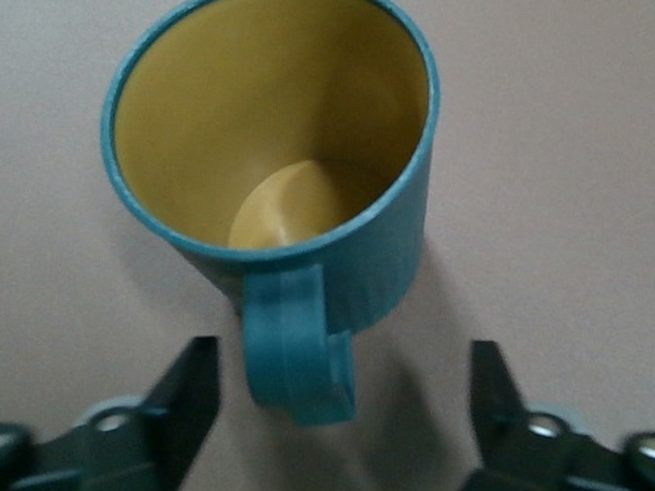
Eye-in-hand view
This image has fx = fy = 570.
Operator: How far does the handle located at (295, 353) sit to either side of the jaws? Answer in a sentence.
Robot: That's 7 millimeters left.
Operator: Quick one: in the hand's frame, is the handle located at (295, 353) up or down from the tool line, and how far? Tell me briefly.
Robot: Estimate: 28 millimeters up.
